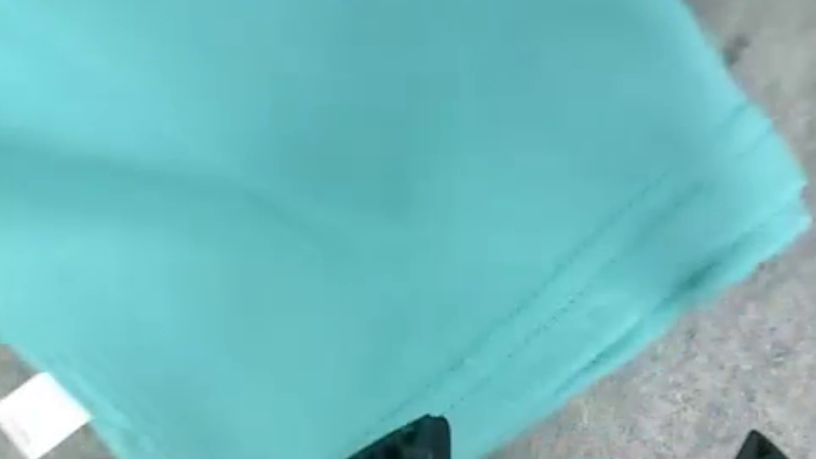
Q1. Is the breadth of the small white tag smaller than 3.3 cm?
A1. Yep.

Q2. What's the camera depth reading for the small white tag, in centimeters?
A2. Maybe 15.9 cm.

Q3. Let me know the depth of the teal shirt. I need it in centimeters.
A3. 16.2 cm.

